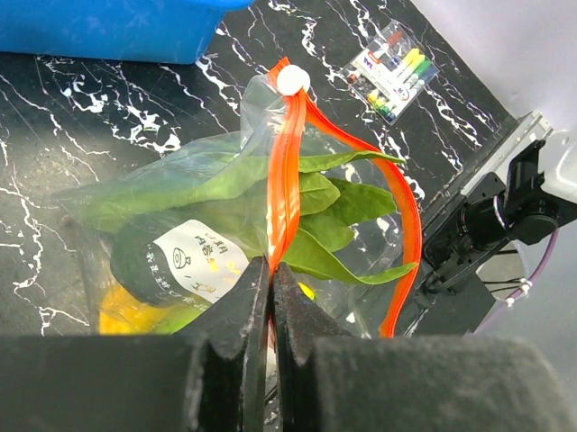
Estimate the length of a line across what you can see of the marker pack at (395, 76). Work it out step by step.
Actual size ≈ 9.8 cm
Edge pixels: (366, 47), (415, 96)
Apparent size = sqrt((415 - 366)^2 + (96 - 47)^2) = 69 px
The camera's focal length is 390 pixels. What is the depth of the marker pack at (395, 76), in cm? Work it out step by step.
Distance from the camera = focal length * actual size / apparent size = 390 * 9.8 / 69 = 55.4 cm
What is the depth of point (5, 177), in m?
0.339
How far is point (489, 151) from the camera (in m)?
0.584
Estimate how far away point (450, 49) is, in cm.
63.0
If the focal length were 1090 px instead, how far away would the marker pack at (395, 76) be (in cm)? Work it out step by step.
Distance from the camera = focal length * actual size / apparent size = 1090 * 9.8 / 69 = 154.8 cm
